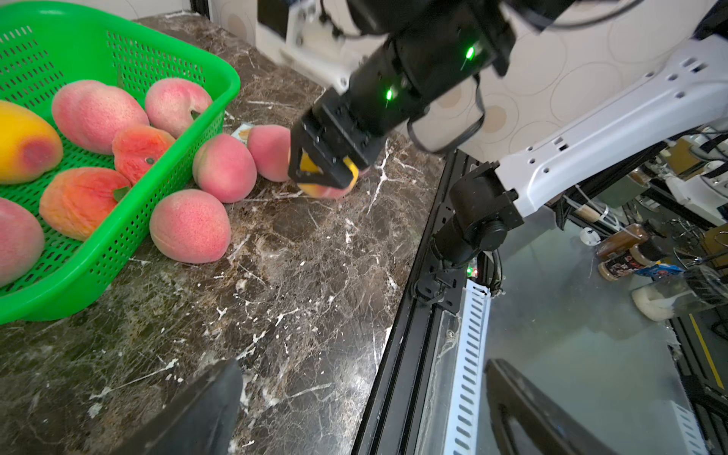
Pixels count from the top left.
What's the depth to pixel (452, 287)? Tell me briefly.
The distance between the lens and pixel (452, 287) is 0.390 m.
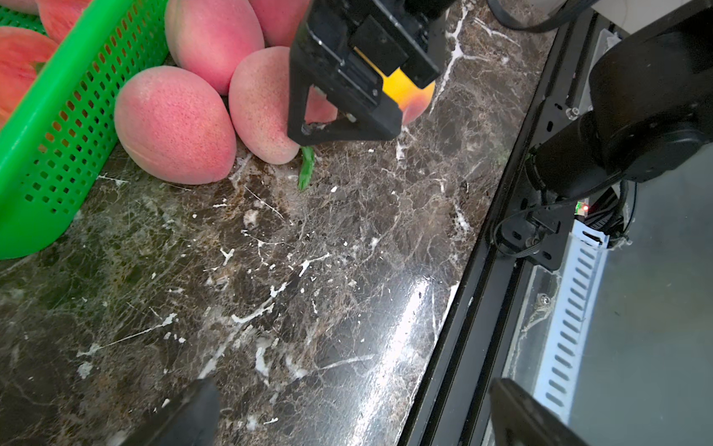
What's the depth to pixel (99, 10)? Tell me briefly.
The distance between the lens and pixel (99, 10) is 0.158 m.
